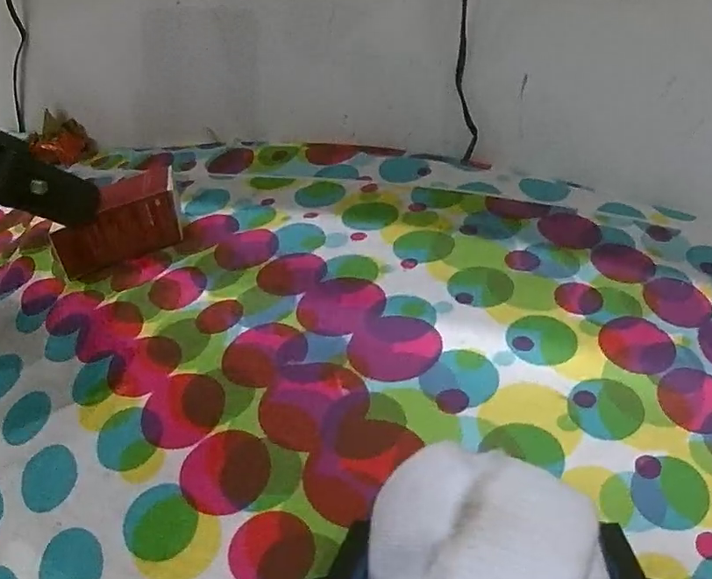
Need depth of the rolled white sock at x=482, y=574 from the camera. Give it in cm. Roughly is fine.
7 cm

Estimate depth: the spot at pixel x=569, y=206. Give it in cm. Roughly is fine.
24 cm

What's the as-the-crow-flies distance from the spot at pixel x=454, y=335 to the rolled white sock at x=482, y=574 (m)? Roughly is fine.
0.11 m

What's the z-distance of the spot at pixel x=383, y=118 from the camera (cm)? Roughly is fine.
29 cm

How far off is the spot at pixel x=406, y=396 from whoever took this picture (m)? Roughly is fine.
0.16 m

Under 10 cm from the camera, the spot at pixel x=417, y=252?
No

